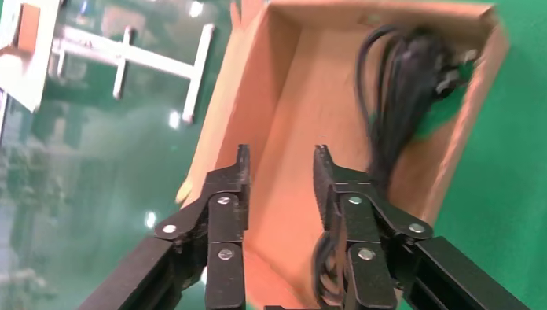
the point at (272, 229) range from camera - 34.1 cm
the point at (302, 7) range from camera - 27.2 cm
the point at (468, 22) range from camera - 19.7 cm
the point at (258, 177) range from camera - 36.1 cm
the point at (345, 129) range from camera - 29.4 cm
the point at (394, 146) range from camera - 24.1 cm
